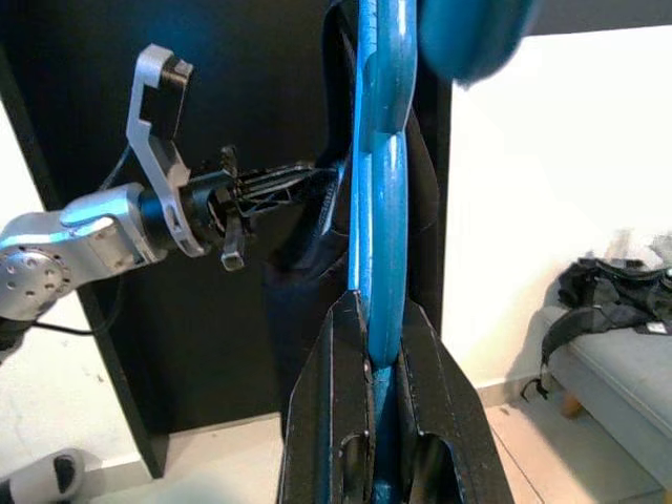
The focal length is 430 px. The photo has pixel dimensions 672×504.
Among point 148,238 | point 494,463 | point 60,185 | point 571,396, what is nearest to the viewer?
point 494,463

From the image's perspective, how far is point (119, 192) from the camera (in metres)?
0.307

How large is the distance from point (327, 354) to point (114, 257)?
28.9 centimetres

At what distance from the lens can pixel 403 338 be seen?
3.19 inches

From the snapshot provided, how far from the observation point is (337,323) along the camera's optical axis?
0.274 feet

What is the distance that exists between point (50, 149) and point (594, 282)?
1.191m

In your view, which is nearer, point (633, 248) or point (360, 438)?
point (360, 438)

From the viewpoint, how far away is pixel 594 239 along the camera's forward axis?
3.559ft

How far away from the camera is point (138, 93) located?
26.5 cm

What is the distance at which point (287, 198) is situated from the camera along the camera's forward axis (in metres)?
0.307

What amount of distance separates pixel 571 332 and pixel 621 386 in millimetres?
154

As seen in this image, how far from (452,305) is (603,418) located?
0.411m

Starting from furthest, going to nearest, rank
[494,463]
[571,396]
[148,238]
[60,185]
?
[571,396] > [60,185] > [148,238] > [494,463]

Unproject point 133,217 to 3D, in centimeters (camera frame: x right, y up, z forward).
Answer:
(-14.4, 2.0, 30.3)

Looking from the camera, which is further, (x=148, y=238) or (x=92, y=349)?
(x=92, y=349)

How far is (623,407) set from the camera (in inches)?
35.23

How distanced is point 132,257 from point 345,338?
0.945ft

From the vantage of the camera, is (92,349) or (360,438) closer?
(360,438)

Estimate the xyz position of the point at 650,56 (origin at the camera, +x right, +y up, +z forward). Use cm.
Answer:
(69.3, 41.5, 93.4)

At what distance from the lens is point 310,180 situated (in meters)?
0.298

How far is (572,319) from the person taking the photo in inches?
39.69

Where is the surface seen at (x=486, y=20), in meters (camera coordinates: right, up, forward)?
(0.030, 0.044, 0.084)

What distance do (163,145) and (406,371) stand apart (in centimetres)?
26.6
